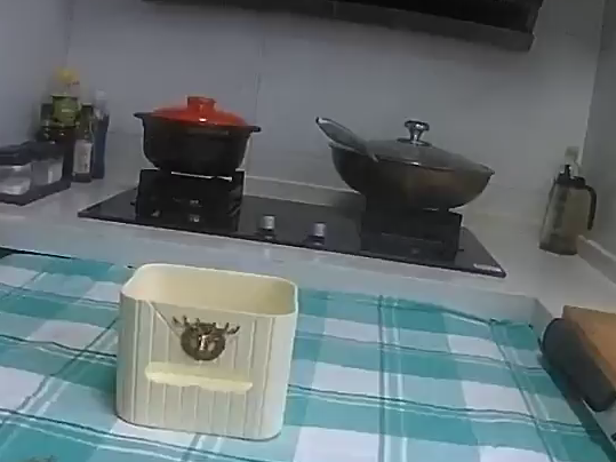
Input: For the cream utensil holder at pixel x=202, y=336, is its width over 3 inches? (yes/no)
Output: Yes
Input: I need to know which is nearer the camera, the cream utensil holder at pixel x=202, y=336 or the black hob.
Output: The cream utensil holder
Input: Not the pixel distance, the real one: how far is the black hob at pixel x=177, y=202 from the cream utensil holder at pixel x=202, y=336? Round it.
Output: Around 29 inches
